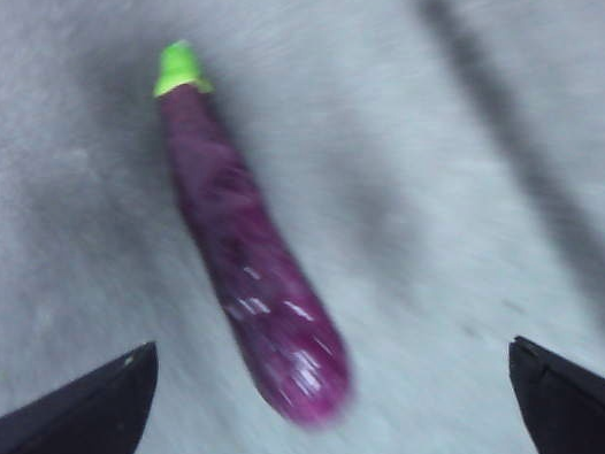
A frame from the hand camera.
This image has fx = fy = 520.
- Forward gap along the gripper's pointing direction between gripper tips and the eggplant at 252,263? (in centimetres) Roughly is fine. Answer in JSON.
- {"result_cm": 7}
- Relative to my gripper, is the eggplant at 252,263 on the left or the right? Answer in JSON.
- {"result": "left"}
